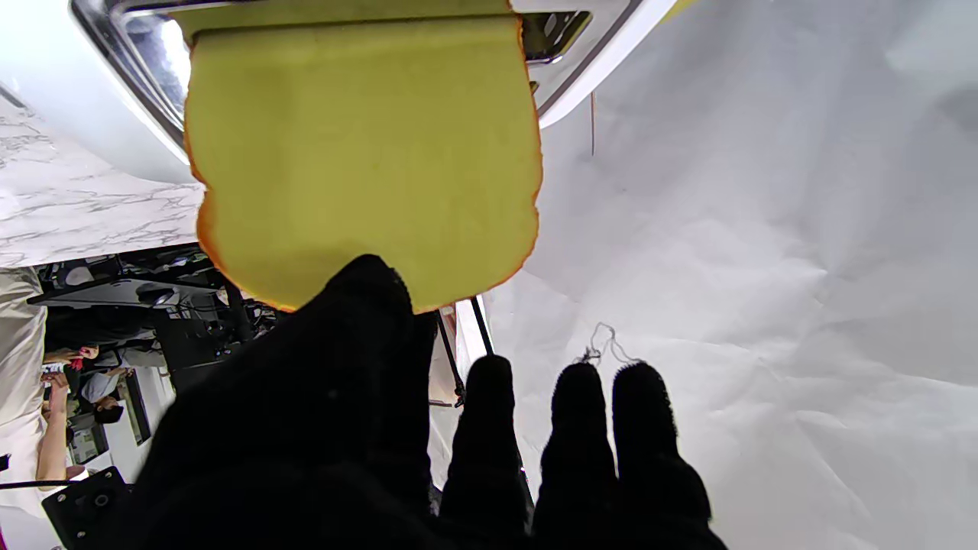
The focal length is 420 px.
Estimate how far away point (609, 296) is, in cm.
78.5
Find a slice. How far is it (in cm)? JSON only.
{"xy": [364, 132], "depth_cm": 11.1}
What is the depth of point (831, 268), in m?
0.574
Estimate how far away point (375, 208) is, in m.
0.113
